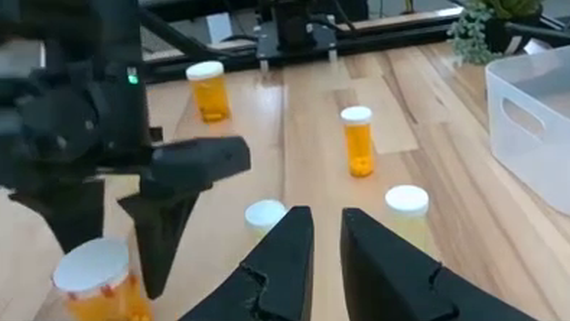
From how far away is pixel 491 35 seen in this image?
0.589 metres

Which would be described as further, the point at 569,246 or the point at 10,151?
the point at 569,246

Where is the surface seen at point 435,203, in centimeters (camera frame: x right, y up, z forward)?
(12.3, -3.5, 38.2)

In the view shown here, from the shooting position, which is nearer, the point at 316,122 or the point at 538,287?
the point at 538,287

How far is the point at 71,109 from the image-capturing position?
8.95 inches

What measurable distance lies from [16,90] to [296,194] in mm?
247

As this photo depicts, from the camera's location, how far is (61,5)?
0.731 feet

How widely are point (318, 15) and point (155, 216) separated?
56.9 centimetres

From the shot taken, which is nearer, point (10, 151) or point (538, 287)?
point (10, 151)

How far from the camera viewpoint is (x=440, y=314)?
6.1 cm

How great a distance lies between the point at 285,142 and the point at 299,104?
9.5 centimetres

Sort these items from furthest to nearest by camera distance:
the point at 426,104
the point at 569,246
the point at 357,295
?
1. the point at 426,104
2. the point at 569,246
3. the point at 357,295

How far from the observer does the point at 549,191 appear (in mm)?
354

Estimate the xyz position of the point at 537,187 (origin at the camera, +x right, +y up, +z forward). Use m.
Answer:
(0.199, -0.021, 0.367)

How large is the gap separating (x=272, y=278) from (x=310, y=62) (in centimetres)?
67.1

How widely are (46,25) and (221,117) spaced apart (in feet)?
1.216

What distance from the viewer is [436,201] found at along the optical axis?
1.259ft

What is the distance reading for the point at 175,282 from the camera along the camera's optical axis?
34.8 cm

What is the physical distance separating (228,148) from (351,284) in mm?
174

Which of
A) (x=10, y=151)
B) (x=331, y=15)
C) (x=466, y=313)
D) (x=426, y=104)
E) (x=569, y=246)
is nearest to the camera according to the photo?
(x=466, y=313)

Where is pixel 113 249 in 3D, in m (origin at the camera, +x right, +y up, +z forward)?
(-0.104, -0.053, 0.286)

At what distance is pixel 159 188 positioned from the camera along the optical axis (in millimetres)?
246

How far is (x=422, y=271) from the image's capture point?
0.074m
